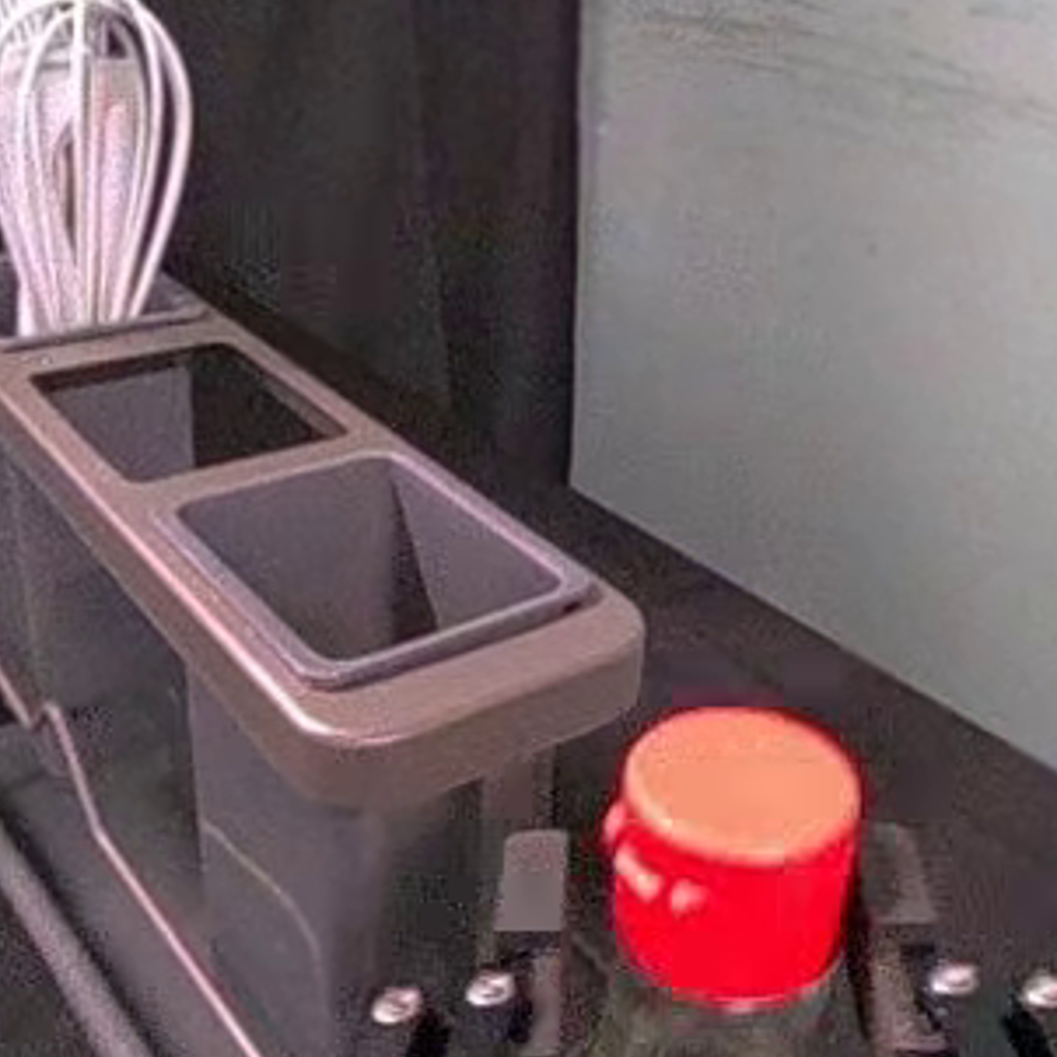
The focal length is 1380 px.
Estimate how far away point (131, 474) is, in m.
0.310
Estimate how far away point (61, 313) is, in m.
0.326
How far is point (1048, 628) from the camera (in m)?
0.793
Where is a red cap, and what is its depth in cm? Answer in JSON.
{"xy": [729, 834], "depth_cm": 16.6}
